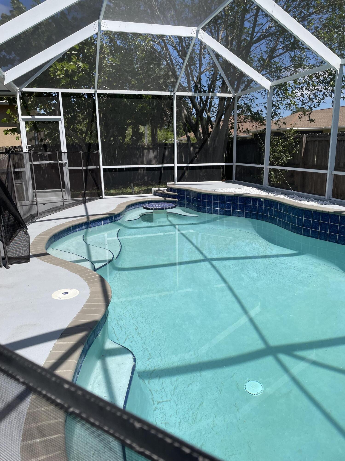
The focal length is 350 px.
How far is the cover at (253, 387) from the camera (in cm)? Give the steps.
Edges: (243, 387), (263, 387)
True size ≈ 20.7 cm
Size in pixels = 263 - 243 = 20 px
Distance from the camera = focal length × true size / size in pixels = 350 × 20.7 / 20 = 362.2 cm
